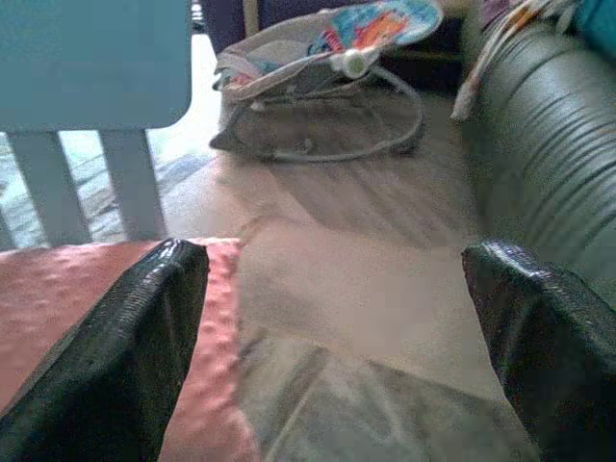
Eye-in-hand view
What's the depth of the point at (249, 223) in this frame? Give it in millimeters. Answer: approx. 902 millimeters
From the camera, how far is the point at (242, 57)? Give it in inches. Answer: approx. 44.9 inches
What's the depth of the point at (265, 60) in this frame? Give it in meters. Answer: approx. 1.164 meters
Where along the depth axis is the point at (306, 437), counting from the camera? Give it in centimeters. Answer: approx. 59.0 centimeters
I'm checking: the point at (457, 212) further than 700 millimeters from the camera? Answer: yep
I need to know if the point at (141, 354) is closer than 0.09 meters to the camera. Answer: yep
